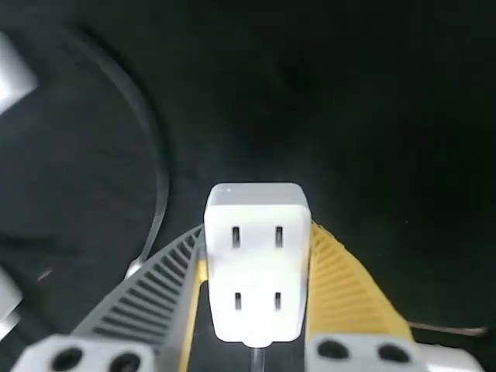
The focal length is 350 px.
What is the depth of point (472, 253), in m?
0.182
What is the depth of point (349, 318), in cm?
8.7
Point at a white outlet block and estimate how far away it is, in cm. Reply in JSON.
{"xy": [257, 222], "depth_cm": 11.1}
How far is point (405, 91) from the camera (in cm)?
15.7
